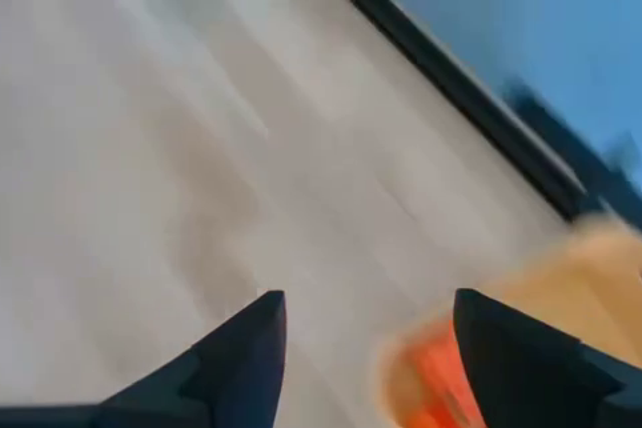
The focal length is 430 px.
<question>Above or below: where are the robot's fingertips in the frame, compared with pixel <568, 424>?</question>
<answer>above</answer>
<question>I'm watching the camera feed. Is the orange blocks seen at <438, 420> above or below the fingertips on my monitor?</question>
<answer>below</answer>
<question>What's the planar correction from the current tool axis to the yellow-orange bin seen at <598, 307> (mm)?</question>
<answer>right 203 millimetres and down 115 millimetres</answer>
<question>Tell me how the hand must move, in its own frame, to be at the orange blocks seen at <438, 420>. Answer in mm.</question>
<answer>right 66 millimetres, down 170 millimetres and forward 142 millimetres</answer>
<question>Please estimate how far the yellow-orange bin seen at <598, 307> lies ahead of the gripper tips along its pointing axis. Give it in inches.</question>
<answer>8 inches</answer>
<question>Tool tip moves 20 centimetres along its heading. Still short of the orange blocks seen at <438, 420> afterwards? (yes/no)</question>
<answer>no</answer>
